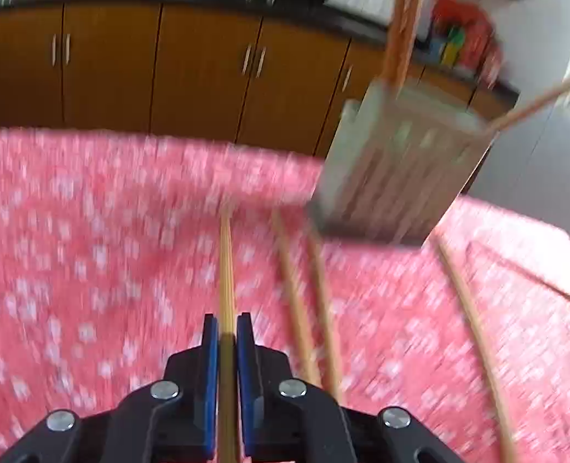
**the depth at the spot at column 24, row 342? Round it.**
Depth: 15 centimetres.

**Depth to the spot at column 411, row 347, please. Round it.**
It's roughly 24 centimetres from the lens.

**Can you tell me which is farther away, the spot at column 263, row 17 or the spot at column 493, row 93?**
The spot at column 493, row 93, by depth.

